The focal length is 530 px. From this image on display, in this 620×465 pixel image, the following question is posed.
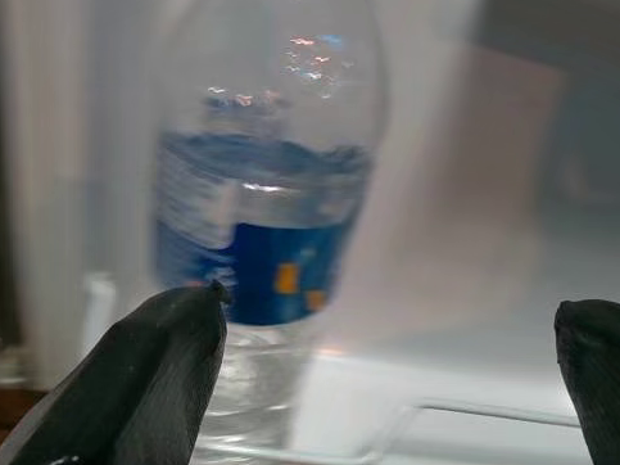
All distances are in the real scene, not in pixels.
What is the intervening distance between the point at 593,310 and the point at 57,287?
0.838 ft

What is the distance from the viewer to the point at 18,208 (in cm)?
24.9

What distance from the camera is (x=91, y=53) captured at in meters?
0.202

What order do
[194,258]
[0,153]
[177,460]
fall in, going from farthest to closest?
1. [0,153]
2. [194,258]
3. [177,460]

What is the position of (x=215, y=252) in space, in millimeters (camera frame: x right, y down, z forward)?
(-28, 6, 156)

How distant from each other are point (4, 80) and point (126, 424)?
0.655ft

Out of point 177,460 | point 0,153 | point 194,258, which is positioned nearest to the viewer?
point 177,460

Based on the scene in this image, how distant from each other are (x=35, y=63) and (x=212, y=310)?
0.164m

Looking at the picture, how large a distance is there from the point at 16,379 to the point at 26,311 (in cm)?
5.1

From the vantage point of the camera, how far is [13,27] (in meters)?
0.203

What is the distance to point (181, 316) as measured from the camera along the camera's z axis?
8.1 centimetres

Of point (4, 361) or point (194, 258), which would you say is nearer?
point (194, 258)

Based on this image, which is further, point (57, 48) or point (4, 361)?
point (4, 361)

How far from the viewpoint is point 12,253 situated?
0.868 feet

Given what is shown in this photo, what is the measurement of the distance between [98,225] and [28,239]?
4.0cm

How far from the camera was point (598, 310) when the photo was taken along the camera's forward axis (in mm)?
86

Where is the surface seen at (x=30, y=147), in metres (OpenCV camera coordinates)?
(-0.118, -0.036, 0.230)

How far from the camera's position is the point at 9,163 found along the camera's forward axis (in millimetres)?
237

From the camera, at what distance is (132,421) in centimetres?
6.3

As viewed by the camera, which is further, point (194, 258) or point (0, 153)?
point (0, 153)

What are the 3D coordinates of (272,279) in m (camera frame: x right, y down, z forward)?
(-0.011, 0.014, 0.158)

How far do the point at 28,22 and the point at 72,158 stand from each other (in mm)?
53

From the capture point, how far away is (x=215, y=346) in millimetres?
95
